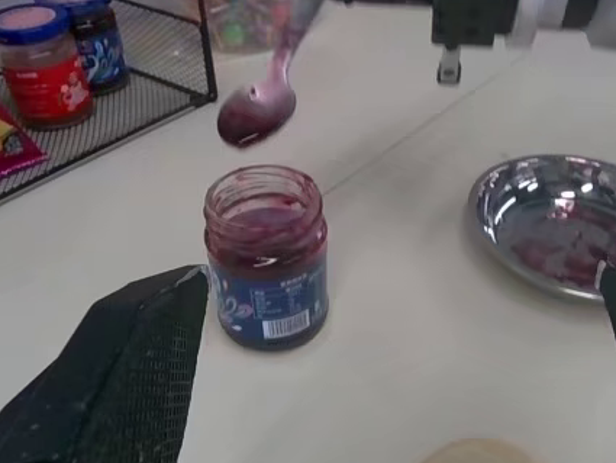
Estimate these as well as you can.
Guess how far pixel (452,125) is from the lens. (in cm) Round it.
48 centimetres.
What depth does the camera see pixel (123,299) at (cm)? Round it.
8 centimetres.
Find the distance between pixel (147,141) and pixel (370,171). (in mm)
181 millimetres.
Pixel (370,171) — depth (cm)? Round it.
43 centimetres.
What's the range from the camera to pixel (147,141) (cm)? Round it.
47 centimetres.
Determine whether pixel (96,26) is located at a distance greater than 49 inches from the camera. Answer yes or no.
No.
